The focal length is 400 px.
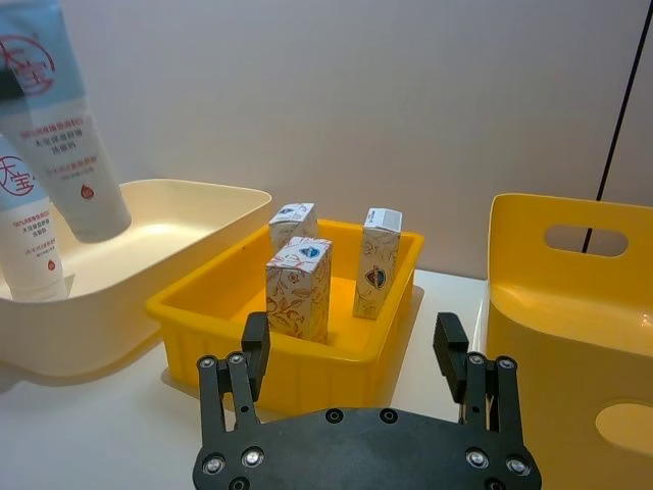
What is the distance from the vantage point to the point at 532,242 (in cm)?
45.1

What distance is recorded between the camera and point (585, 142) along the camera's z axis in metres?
0.42

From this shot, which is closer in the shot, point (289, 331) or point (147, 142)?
point (289, 331)

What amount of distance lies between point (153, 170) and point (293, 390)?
0.50m

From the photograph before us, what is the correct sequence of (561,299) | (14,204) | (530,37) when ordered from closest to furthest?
(14,204)
(530,37)
(561,299)

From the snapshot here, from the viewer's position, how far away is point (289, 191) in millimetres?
566

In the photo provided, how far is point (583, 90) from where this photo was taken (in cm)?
40.3

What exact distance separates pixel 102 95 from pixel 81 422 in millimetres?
526

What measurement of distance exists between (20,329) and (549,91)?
523mm

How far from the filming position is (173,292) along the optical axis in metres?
0.32

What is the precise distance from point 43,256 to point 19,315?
5.42 inches

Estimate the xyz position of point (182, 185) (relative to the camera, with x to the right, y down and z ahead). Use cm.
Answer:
(-22.6, -9.3, 61.9)

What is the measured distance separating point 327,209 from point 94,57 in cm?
42.6

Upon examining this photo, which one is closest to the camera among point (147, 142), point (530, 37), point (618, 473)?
point (618, 473)

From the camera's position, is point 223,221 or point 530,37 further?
point 223,221

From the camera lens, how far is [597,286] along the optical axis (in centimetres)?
43.9

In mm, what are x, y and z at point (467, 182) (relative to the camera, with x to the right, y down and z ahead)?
(165, -75, 475)

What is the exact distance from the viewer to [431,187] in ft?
1.62

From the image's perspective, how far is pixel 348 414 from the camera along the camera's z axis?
0.392 ft

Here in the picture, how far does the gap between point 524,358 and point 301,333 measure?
0.16 metres

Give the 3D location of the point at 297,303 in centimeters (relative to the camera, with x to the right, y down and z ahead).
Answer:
(-2.3, 4.3, 29.7)

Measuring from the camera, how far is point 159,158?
0.63m
